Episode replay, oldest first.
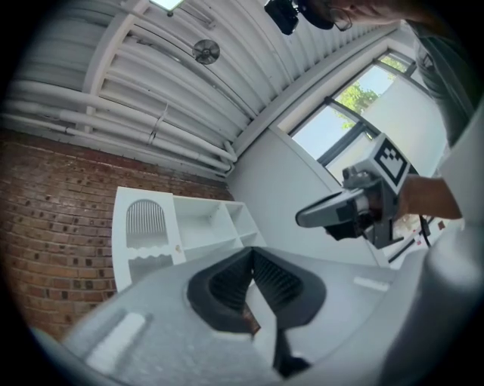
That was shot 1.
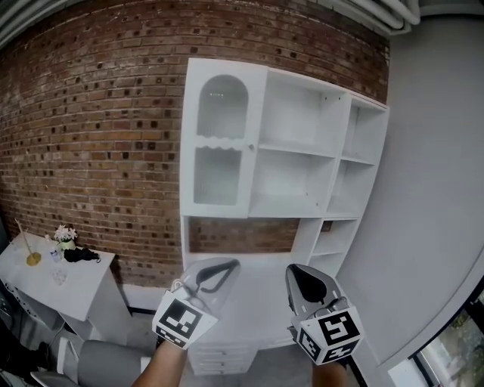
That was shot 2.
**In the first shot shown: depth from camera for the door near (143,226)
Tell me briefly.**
40.2 cm.

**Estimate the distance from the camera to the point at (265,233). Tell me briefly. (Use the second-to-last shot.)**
Close to 129.7 cm.

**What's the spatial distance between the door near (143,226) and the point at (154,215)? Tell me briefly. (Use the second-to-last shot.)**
Best guess: 7.8 cm.

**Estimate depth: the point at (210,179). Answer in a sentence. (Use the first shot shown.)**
It's 159.1 cm away.

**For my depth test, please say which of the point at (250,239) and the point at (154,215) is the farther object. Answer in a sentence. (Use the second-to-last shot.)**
The point at (250,239) is deeper.

